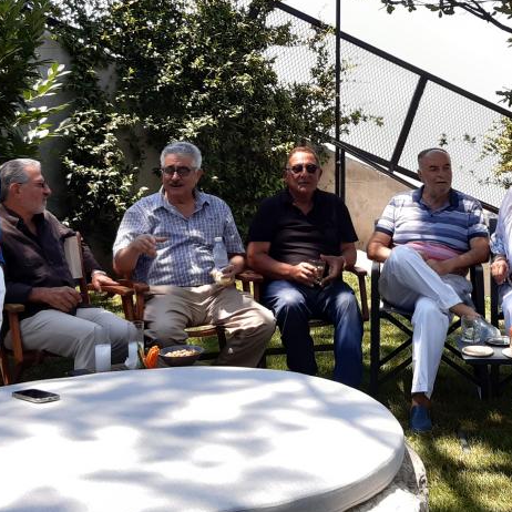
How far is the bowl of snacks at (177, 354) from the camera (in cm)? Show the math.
Edges: (157, 356), (203, 353)
Actual span ≈ 16.2 cm
Span in pixels = √((203 - 157)² + (356 - 353)²) = 46 px
Focal length ≈ 1090 px
Distance = focal length · actual span / span in pixels = 1090 · 16.2 / 46 = 383.9 cm
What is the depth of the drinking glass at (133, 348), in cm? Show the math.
Edges: (134, 322), (132, 369)
Actual span ≈ 21.2 cm
Span in pixels = √((134 - 132)² + (369 - 322)²) = 47 px
Distance = focal length · actual span / span in pixels = 1090 · 21.2 / 47 = 491.7 cm
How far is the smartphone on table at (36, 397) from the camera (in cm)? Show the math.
Edges: (14, 391), (56, 401)
Actual span ≈ 10.6 cm
Span in pixels = √((56 - 14)² + (401 - 391)²) = 43 px
Distance = focal length · actual span / span in pixels = 1090 · 10.6 / 43 = 268.7 cm
